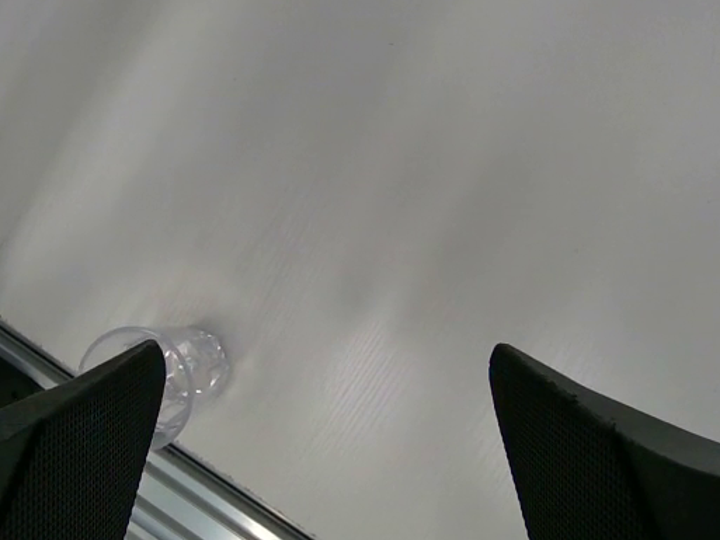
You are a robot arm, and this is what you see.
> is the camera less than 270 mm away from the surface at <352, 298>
No.
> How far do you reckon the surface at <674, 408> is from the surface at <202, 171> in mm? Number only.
391
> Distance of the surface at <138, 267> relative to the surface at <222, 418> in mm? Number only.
141
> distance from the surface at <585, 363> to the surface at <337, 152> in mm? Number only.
240
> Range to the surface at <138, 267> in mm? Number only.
441
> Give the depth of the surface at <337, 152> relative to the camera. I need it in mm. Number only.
422
